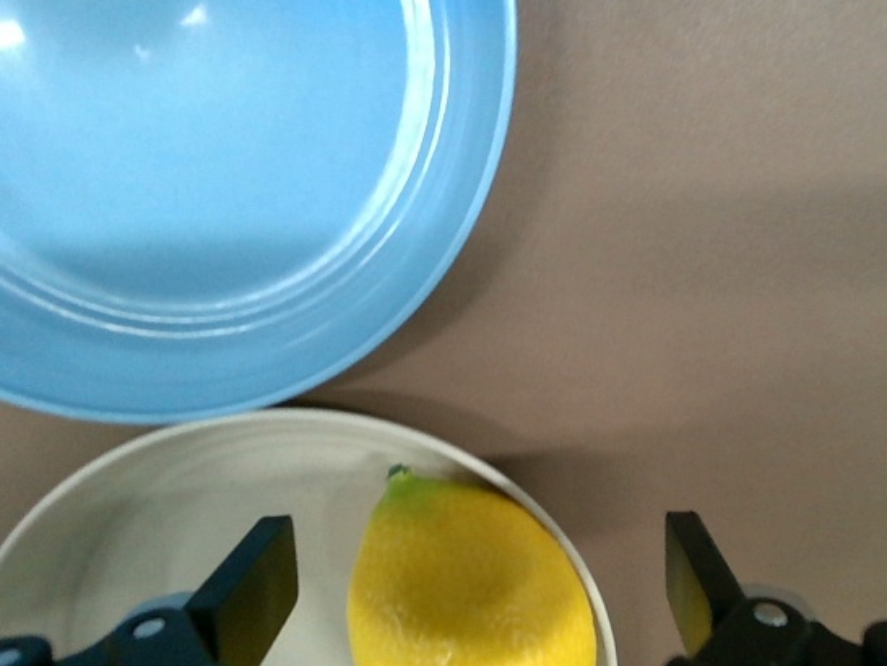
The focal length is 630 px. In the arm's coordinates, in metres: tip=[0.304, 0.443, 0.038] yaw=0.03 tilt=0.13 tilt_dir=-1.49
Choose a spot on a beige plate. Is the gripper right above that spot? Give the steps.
Beige plate: at (147, 528)
Going straight down, the gripper lands at: (486, 473)
Offset right in the image ~ -0.114 m
Offset up in the image ~ -0.027 m
Image right, in the arm's axes = (cos(yaw), sin(yaw)) = (cos(0.03), sin(0.03)) = (1.000, 0.030)
Image up, in the arm's axes = (-sin(yaw), cos(yaw)) = (-0.030, 1.000)
Move = offset right * image right + offset up * image up = -0.114 * (1.000, 0.030) + (-0.027) * (-0.030, 1.000) = (-0.113, -0.030) m
Goal = tip + move = (0.304, 0.443) + (-0.113, -0.030) = (0.191, 0.413) m
Distance to move = sqrt((-0.113)**2 + (-0.030)**2) = 0.117 m
Lined up (within 0.02 m)? 0.117 >= 0.02, so no
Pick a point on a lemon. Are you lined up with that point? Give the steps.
Lemon: at (471, 592)
Going straight down, the gripper lands at: (486, 473)
Offset right in the image ~ -0.004 m
Offset up in the image ~ -0.020 m
Image right, in the arm's axes = (cos(yaw), sin(yaw)) = (cos(0.03), sin(0.03)) = (1.000, 0.030)
Image up, in the arm's axes = (-sin(yaw), cos(yaw)) = (-0.030, 1.000)
Move = offset right * image right + offset up * image up = -0.004 * (1.000, 0.030) + (-0.020) * (-0.030, 1.000) = (-0.003, -0.020) m
Goal = tip + move = (0.304, 0.443) + (-0.003, -0.020) = (0.301, 0.423) m
Distance to move = sqrt((-0.003)**2 + (-0.020)**2) = 0.02022 m
Lined up (within 0.02 m)? 0.02022 >= 0.02, so no
